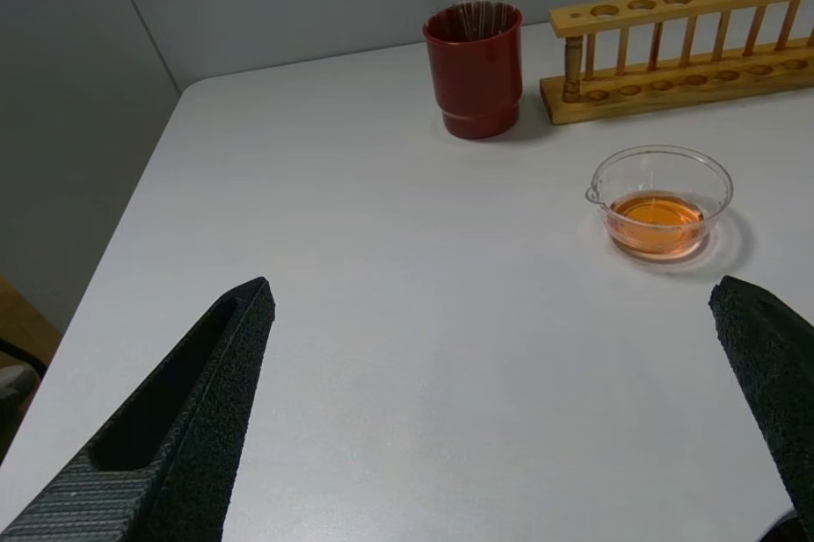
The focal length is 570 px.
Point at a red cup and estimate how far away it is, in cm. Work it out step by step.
Pixel: (485, 102)
Edge pixels: (432, 70), (520, 70)
Span in pixels = 520 − 432 = 88 px
True span ≈ 7.4 cm
Depth = focal length × true span / span in pixels = 570 × 7.4 / 88 = 47.9 cm
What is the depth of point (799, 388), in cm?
9.3
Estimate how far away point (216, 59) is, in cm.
66.2
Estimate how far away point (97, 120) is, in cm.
72.1
